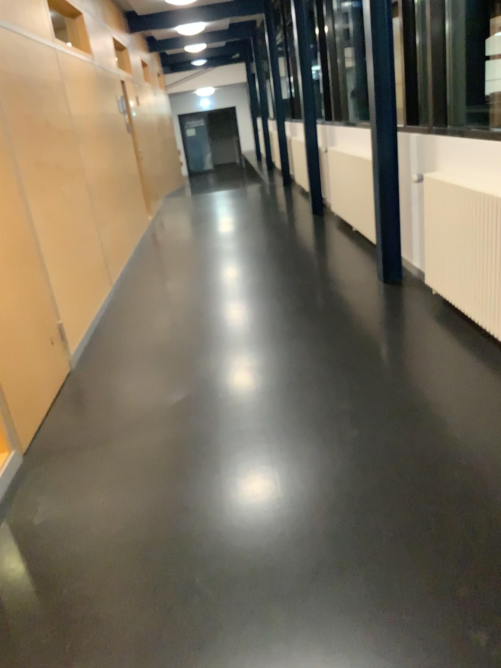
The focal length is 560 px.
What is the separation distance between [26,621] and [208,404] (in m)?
1.36

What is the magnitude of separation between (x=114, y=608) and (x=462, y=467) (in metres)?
1.35

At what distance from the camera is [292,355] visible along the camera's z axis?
3.35m

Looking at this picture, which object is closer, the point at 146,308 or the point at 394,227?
the point at 394,227

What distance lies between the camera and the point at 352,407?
2691mm

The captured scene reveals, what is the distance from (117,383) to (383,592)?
2072 millimetres

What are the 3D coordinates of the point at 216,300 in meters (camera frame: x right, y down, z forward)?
(-0.26, -0.21, 4.48)

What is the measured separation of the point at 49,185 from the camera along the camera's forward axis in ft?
12.5

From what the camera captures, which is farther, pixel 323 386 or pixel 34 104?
pixel 34 104

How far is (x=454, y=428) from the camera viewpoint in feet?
7.89

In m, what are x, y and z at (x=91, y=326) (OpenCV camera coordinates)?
(-1.21, 0.00, 4.30)

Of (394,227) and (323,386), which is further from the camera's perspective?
(394,227)

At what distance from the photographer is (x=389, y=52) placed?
3820 millimetres

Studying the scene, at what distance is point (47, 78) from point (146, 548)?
3.55 meters

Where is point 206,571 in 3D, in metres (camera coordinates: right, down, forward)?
(-0.14, 0.80, 1.84)

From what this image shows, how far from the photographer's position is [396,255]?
14.0 feet

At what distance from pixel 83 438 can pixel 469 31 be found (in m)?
3.63

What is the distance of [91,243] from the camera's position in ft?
15.1

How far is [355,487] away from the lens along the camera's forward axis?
2.13 meters

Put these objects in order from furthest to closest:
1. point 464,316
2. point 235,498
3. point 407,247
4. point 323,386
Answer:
1. point 407,247
2. point 464,316
3. point 323,386
4. point 235,498

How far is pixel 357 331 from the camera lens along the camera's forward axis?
3.55 m

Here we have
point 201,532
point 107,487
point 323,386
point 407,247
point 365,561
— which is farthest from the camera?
point 407,247

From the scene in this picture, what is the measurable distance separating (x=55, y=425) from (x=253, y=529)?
1.40m
